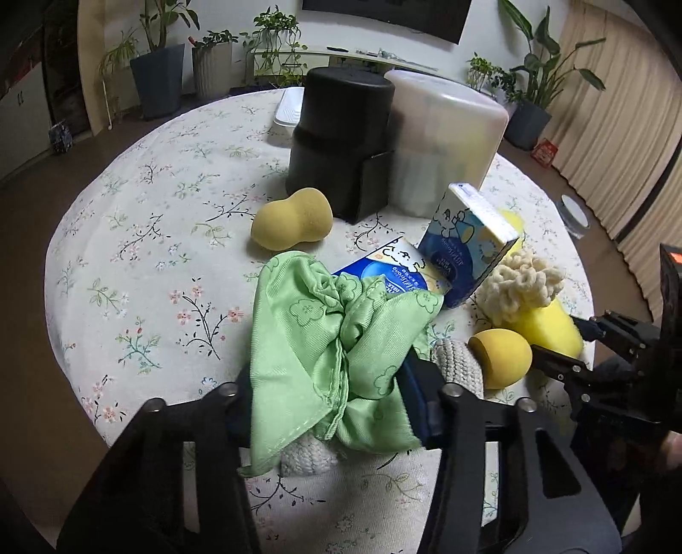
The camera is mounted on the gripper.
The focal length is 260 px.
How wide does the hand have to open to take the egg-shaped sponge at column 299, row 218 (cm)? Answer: 3.2
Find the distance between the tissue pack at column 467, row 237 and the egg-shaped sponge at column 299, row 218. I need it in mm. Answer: 108
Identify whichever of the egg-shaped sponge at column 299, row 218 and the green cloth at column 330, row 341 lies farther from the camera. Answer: egg-shaped sponge
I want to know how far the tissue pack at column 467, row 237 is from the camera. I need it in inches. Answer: 5.6
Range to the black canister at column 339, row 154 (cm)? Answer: 17.8
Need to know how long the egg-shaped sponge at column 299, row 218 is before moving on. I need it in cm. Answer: 5.7
